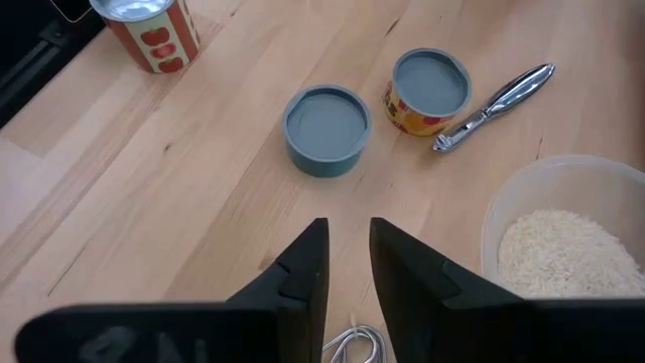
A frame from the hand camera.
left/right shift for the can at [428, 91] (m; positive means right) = 0.075
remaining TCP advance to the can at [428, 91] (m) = 0.171
